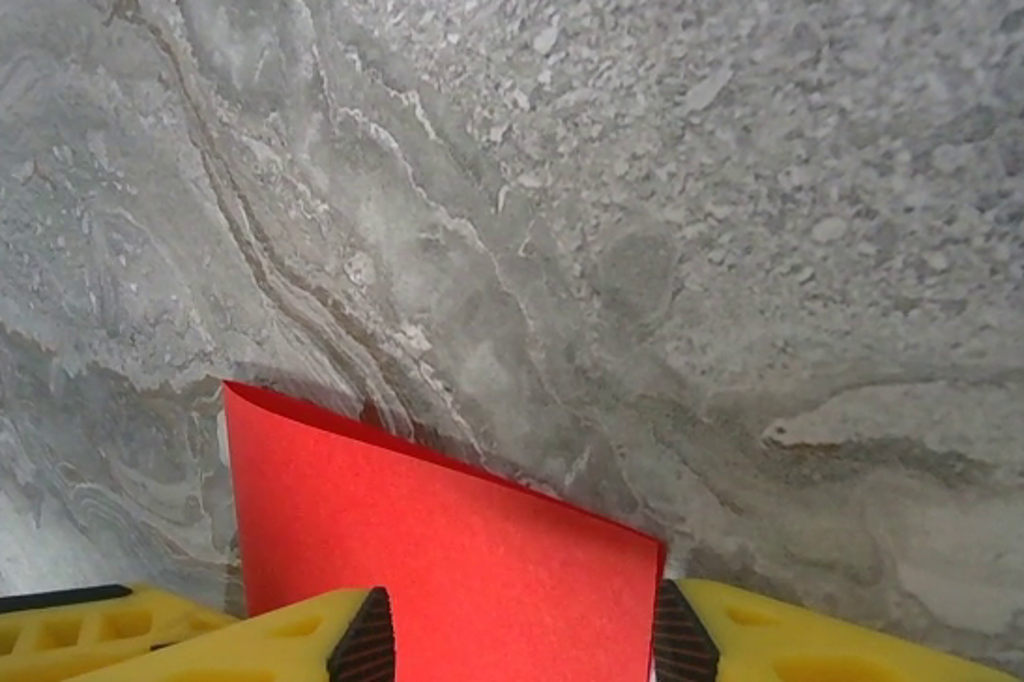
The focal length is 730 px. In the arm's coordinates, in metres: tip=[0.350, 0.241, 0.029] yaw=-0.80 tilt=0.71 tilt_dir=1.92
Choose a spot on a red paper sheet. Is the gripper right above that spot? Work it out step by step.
Red paper sheet: pixel (523, 593)
Going straight down, the gripper lands at: (582, 576)
Offset right in the picture: about -0.010 m
Offset up in the picture: about -0.006 m
Picture right, in the arm's axes = (cos(yaw), sin(yaw)) = (cos(-0.80), sin(-0.80)) = (0.697, -0.717)
Picture up, in the arm's axes = (-sin(yaw), cos(yaw)) = (0.717, 0.697)
Move = offset right * picture right + offset up * picture up = -0.010 * (0.697, -0.717) + (-0.006) * (0.717, 0.697) = (-0.011, 0.003) m
New position = tip + move = (0.350, 0.241) + (-0.011, 0.003) = (0.339, 0.244) m
Distance to move = sqrt((-0.011)^2 + 0.003^2) = 0.011 m
Lined up (within 0.02 m)? 0.011 < 0.02, so yes
